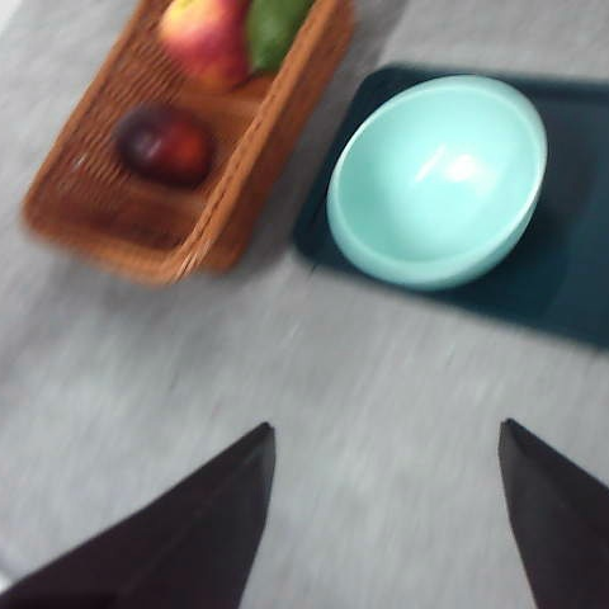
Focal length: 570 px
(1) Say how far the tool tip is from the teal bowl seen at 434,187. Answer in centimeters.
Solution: Roughly 26.9 centimeters.
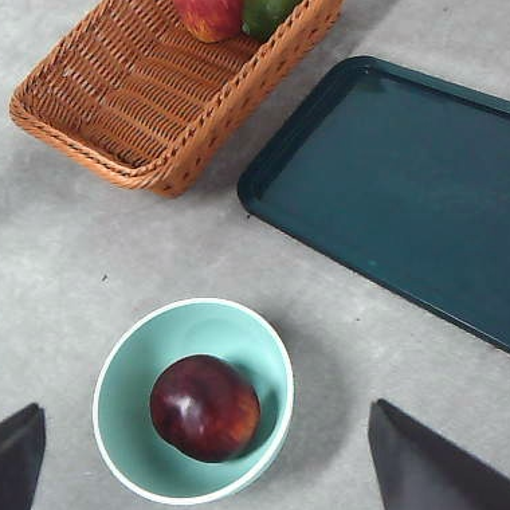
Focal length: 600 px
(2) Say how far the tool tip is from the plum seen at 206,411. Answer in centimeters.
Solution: Roughly 21.1 centimeters.
